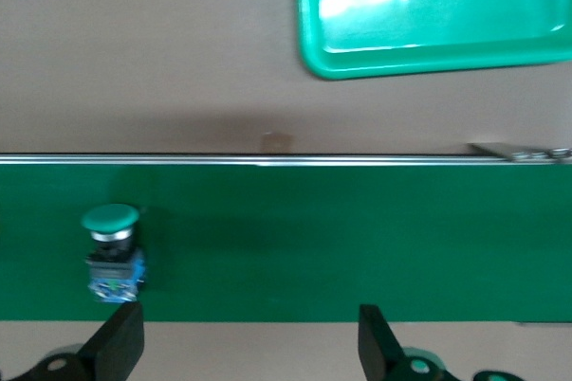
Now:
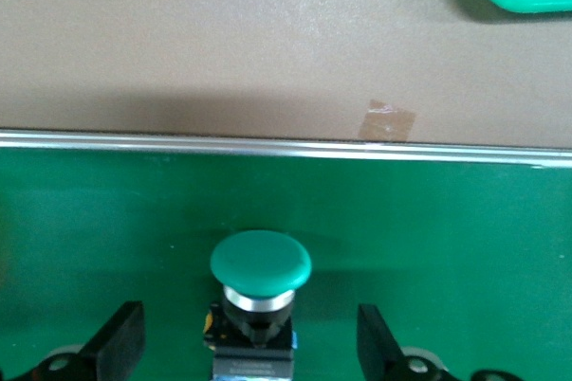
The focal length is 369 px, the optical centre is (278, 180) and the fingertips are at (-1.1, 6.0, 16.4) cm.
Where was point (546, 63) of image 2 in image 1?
[369, 103]
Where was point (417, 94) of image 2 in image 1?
[292, 123]
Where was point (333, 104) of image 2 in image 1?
[240, 131]
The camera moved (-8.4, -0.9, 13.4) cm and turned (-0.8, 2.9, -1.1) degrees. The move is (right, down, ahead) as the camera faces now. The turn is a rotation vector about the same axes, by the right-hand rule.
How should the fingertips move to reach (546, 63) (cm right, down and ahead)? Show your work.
Same point in image 1: (369, 103)
Lens distortion: small
With the camera's turn undone = (369, 103) rotated by (0.8, -2.9, 1.1) degrees = (351, 100)
Parallax in x = 351 - 546 = -195 px
Pixels from centre = 351 - 278 = 73 px
Depth = (focal length * move right - pixels from centre * move ahead) / parallax = (369 * (-8.4) - 73 * 13.4) / (-195) = (-3099.6 - 978.2) / (-195) = -4077.8 / (-195) = 20.9 cm
Right of the camera ≈ 15.4 cm
Down from the camera ≈ -6.8 cm
From the fingertips = (right, down, depth) - fingertips = (15.4, -6.8, 20.9) - (-1.1, 6.0, 16.4) = (16.5, -12.8, 4.5) cm
If I closed now, would that point be between the fingertips? no
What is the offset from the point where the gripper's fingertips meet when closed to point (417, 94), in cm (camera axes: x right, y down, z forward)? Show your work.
Same point in image 1: (292, 123)
Lens distortion: small
With the camera's turn undone = (292, 123) rotated by (0.8, -2.9, 1.1) degrees = (274, 118)
Parallax in x = 274 - 417 = -143 px
Pixels from centre = 274 - 278 = -4 px
Depth = (focal length * move right - pixels from centre * move ahead) / parallax = (369 * (-8.4) - (-4) * 13.4) / (-143) = (-3099.6 - (-53.6)) / (-143) = -3046 / (-143) = 21.3 cm
Right of the camera = (x - centre x) * depth / focal length = (417 - 278) * 21.3 / 369 = 8.0 cm
Down from the camera = (y - centre y) * depth / focal length = (94 - 180) * 21.3 / 369 = -5.0 cm
From the fingertips = (right, down, depth) - fingertips = (8.0, -5.0, 21.3) - (-1.1, 6.0, 16.4) = (9.1, -11.0, 4.9) cm
If I closed now, would that point be between the fingertips? no
